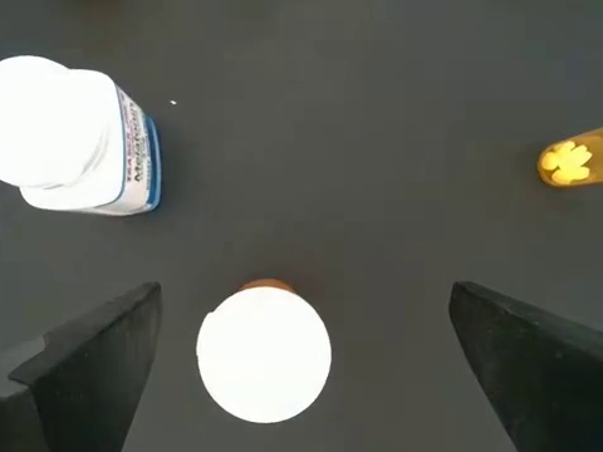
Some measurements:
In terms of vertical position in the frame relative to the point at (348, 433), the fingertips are further up.
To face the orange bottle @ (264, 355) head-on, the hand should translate 0.4 inches left and 1.2 inches down.
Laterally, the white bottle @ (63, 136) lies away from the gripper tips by 2.7 inches left.
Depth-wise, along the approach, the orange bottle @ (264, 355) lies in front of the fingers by 0.6 inches.
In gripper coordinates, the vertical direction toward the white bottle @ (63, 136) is up.
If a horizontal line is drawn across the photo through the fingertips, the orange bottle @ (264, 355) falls below it.
